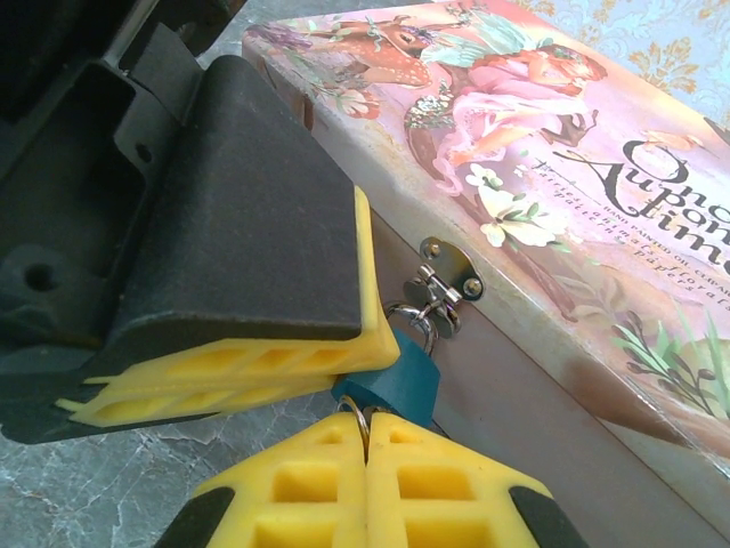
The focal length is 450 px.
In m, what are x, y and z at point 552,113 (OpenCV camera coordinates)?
(0.072, -0.062, 0.175)

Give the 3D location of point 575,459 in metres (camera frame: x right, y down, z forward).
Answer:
(0.056, 0.051, 0.120)

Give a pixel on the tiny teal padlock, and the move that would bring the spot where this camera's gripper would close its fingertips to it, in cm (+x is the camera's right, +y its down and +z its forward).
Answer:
[407, 384], offset (0.9, -0.7, 1.5)

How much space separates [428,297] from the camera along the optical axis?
0.431 feet

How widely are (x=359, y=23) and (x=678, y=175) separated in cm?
14.0

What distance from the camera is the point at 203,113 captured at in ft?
0.220

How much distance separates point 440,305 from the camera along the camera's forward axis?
0.421 feet

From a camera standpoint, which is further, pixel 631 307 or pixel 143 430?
pixel 143 430

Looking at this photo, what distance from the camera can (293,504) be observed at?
0.200ft

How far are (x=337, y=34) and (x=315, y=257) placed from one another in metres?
0.140

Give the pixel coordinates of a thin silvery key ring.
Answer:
(362, 413)

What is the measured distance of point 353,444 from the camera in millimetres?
78

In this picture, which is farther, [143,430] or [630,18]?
[630,18]

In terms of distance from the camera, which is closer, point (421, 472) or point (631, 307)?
point (421, 472)

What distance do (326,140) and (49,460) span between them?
0.134m

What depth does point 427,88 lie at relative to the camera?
164mm

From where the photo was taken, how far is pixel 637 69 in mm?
395

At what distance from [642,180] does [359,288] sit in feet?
0.448

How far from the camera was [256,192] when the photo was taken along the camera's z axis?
6.3 centimetres
